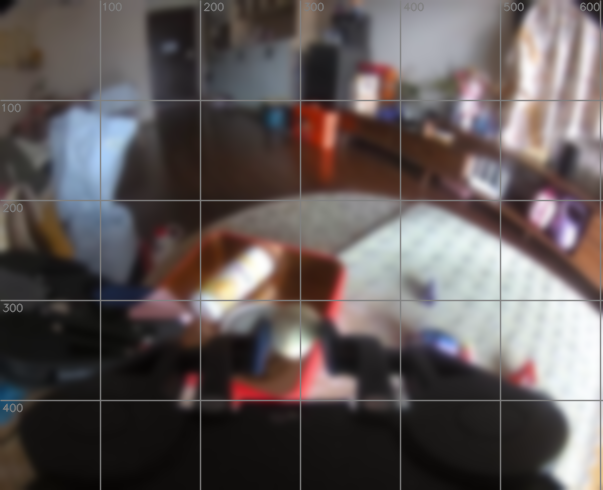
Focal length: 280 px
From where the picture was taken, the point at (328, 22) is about 1.99m away.
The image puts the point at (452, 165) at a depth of 1.47m.
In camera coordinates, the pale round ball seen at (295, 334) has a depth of 0.13m.
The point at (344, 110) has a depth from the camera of 2.03m.
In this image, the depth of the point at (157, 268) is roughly 0.41m.
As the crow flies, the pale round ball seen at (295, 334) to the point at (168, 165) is 2.33m.
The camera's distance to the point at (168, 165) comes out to 2.06m.
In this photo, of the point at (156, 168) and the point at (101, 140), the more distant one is the point at (156, 168).
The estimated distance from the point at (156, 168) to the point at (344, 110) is 1.61m.
